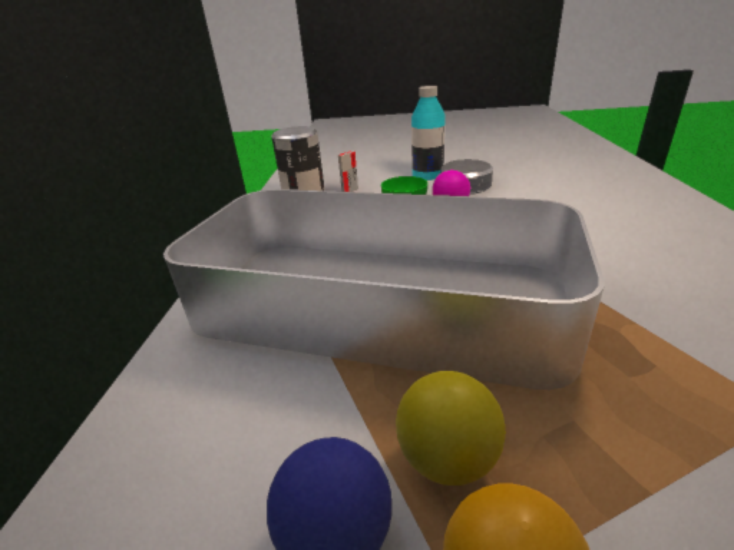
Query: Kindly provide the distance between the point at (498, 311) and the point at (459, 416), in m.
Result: About 0.093 m.
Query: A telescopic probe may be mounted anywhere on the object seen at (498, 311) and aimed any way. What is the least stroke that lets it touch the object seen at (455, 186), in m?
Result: About 0.136 m.
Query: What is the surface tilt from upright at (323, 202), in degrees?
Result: About 0°.
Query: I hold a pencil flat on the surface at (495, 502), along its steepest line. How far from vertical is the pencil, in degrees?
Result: About 61°.
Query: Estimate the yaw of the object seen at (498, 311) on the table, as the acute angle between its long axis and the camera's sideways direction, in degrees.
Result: About 17°.
